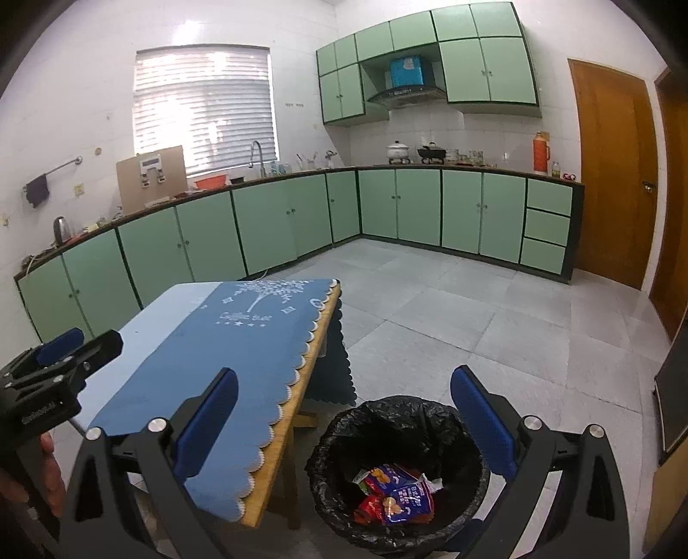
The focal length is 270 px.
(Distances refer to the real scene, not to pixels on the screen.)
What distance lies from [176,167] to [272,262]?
1.140m

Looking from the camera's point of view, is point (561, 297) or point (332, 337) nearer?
point (332, 337)

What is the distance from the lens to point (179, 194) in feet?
4.889

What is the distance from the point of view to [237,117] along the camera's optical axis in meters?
1.990

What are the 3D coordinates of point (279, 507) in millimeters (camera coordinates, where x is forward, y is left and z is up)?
(503, 169, -557)

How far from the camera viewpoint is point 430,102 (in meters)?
2.156

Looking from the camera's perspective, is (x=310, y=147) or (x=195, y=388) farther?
(x=310, y=147)

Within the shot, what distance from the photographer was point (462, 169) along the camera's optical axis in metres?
1.826

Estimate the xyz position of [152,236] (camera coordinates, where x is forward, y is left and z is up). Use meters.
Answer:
(1.378, 1.265, 0.376)

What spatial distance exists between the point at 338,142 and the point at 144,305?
2807 millimetres

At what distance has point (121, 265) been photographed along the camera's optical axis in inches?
49.29

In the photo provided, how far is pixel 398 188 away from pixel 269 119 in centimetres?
153.5

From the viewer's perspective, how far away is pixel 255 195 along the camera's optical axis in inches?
73.53

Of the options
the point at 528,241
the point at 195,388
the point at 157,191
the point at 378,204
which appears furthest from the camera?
the point at 378,204

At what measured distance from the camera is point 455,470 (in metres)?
0.447

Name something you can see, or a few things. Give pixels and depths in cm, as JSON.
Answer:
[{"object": "black bag", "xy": [340, 434], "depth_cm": 48.7}]

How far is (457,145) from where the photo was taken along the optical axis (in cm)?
220.4

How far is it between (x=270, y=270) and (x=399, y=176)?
145.9 cm
